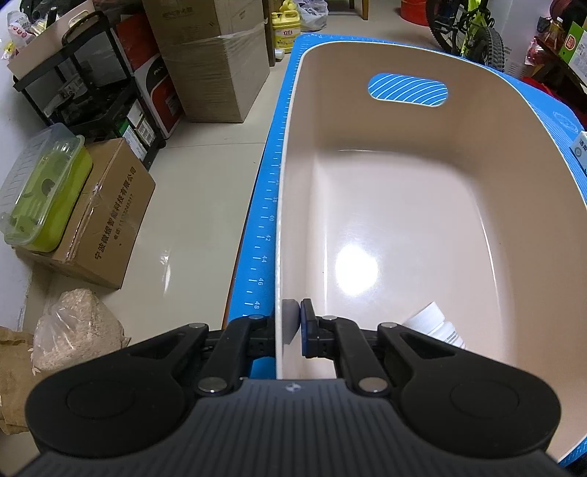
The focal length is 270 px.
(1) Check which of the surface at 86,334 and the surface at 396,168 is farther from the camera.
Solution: surface at 86,334
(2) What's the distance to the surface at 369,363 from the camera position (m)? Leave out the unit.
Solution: 0.068
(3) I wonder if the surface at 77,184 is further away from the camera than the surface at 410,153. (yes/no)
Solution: Yes
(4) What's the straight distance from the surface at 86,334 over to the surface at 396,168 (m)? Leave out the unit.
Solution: 0.728
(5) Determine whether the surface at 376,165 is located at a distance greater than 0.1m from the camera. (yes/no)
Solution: Yes
